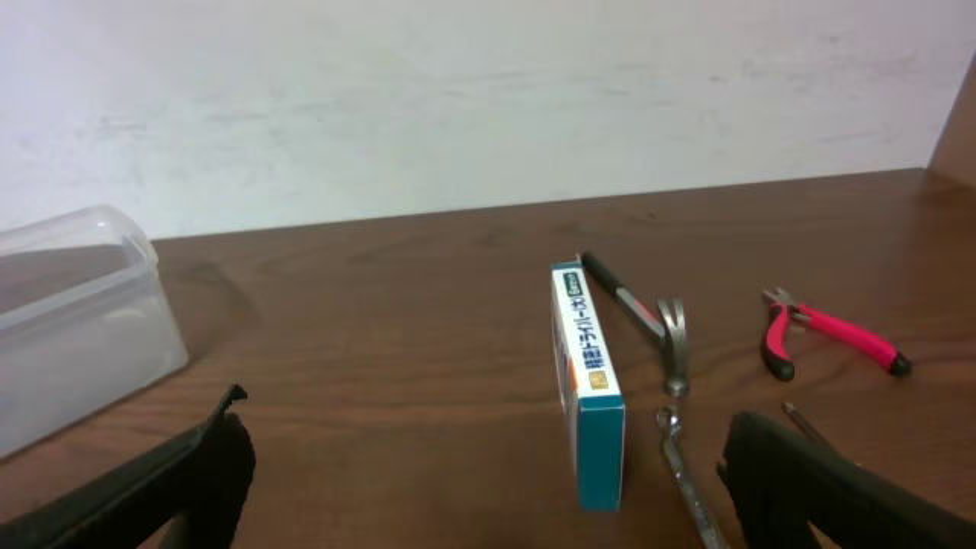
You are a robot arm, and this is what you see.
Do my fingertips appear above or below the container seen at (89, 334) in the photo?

Below.

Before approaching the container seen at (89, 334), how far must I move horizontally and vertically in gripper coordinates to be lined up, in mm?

270 mm left, then 106 mm down.

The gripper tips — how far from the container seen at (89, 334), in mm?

About 360 mm.

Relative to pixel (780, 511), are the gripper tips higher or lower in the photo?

Higher.

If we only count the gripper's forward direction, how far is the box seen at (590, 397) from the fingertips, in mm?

About 111 mm.

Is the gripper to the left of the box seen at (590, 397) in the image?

Yes.

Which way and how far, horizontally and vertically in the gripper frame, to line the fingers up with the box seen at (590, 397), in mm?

49 mm right, then 75 mm down.

